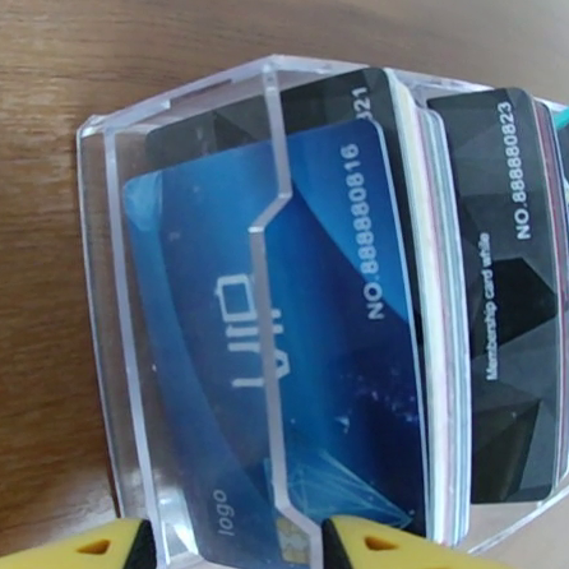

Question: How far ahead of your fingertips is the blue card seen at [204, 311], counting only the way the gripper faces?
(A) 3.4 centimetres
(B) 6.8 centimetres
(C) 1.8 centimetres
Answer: (C) 1.8 centimetres

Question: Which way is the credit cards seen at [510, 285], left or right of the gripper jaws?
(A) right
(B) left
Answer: (A) right

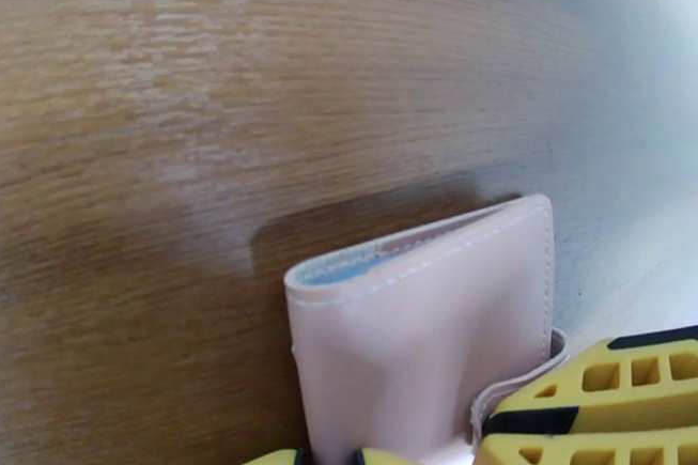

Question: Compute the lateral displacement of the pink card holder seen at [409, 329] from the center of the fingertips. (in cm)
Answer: 1.1 centimetres to the right

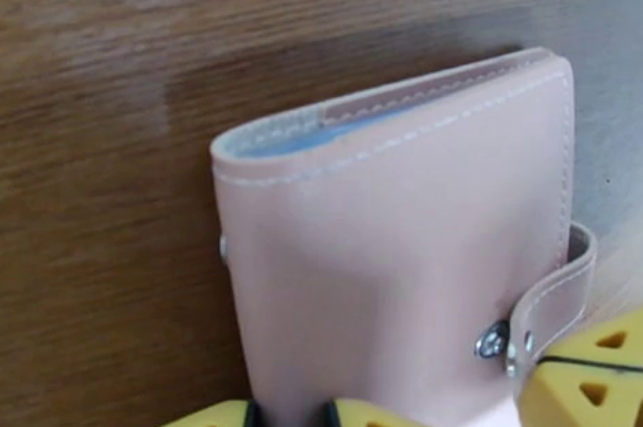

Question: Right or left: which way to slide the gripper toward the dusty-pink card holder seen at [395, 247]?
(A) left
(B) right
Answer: (B) right

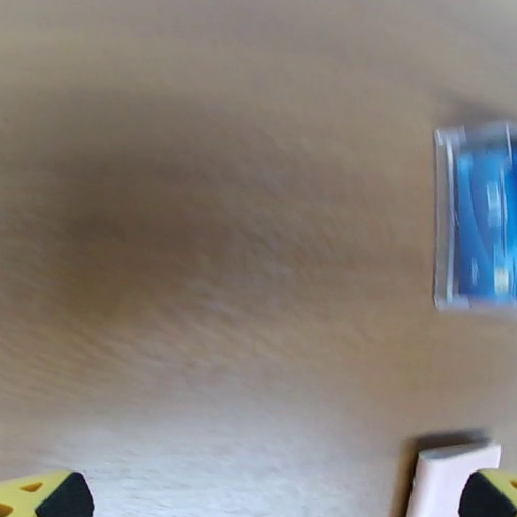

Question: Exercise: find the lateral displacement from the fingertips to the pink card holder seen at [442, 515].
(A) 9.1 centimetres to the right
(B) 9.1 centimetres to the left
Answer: (A) 9.1 centimetres to the right

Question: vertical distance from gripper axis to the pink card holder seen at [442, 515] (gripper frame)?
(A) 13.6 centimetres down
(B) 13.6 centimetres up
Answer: (A) 13.6 centimetres down

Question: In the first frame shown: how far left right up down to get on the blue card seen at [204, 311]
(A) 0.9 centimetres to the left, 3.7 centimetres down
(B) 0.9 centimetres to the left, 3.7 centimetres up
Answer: (B) 0.9 centimetres to the left, 3.7 centimetres up

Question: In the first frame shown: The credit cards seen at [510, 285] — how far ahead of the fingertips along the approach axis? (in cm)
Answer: 1.5 centimetres

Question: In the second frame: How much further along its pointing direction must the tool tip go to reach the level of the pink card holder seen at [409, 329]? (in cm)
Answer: 0.8 centimetres

